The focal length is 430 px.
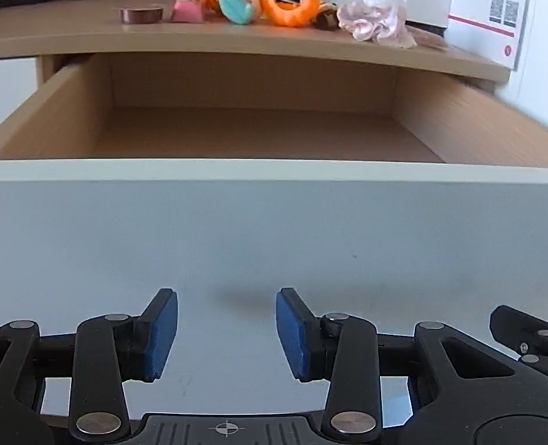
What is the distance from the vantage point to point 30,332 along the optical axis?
8.2 cm

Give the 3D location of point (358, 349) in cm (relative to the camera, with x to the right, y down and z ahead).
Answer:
(1.8, 2.7, 8.7)

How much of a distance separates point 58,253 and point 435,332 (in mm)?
117

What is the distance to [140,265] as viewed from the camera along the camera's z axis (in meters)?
0.137

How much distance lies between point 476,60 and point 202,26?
28.3cm

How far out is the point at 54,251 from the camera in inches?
5.13

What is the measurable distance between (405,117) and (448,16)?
15.5 centimetres

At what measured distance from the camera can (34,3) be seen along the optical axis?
26.74 inches

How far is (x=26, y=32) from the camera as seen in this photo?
0.327 meters

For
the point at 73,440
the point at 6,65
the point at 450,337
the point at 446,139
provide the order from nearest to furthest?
the point at 73,440
the point at 450,337
the point at 6,65
the point at 446,139

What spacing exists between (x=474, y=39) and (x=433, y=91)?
0.091 m

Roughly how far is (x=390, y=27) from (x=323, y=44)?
0.231 feet

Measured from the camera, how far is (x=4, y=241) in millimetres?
126

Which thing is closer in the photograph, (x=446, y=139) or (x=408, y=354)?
(x=408, y=354)

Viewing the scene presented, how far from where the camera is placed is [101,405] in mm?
64

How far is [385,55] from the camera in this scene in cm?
37.2

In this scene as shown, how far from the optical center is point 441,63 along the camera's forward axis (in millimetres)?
386

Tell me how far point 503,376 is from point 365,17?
385 mm

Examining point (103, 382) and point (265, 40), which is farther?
point (265, 40)

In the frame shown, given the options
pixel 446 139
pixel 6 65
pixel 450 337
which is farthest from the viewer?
pixel 446 139

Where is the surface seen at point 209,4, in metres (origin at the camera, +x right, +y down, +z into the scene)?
(-0.068, -0.245, 0.436)

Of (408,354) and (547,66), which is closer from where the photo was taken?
(408,354)

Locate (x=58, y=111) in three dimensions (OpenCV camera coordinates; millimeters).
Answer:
(-154, -79, 274)
